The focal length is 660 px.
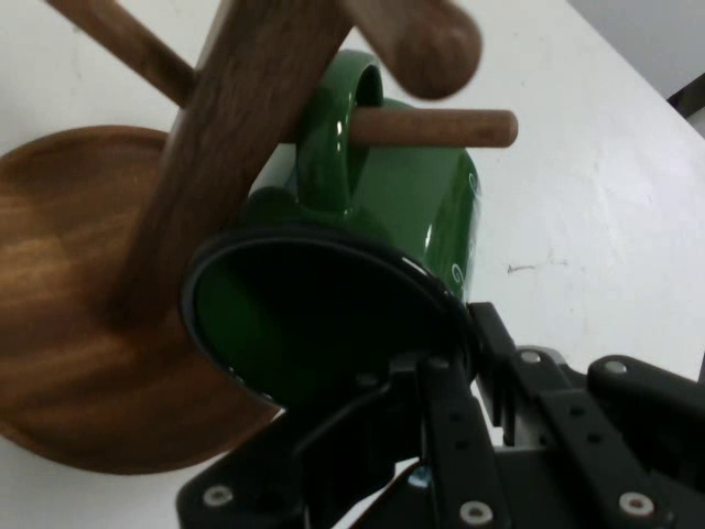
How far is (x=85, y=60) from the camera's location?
0.306 metres

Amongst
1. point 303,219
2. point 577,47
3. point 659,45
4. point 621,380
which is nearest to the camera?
point 621,380

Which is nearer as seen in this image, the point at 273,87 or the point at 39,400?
the point at 273,87

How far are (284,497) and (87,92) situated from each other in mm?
249

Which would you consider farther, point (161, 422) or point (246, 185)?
point (161, 422)

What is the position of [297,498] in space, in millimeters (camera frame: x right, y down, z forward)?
(-9, 37, 107)

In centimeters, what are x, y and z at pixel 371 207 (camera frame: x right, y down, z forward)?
(0.5, -1.5, 17.7)

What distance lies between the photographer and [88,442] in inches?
9.24

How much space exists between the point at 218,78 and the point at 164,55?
0.017 meters

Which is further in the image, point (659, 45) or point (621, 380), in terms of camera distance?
point (659, 45)

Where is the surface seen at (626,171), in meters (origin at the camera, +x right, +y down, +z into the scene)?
(0.197, -0.067, 0.485)

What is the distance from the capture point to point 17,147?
27.5cm

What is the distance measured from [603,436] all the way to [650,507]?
0.019 meters

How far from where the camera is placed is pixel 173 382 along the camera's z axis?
0.837ft

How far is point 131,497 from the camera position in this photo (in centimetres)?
24.3

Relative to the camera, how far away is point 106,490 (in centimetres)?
24.0

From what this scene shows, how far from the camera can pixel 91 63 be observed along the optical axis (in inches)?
12.08

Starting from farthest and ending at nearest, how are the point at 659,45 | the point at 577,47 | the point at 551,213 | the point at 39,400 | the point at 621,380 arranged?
1. the point at 659,45
2. the point at 577,47
3. the point at 551,213
4. the point at 39,400
5. the point at 621,380

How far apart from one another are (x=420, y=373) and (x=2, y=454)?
163mm

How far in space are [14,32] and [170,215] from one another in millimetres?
164

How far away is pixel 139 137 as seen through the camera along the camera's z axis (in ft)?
0.946

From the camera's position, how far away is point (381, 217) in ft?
0.576

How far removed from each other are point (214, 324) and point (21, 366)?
7.8 centimetres
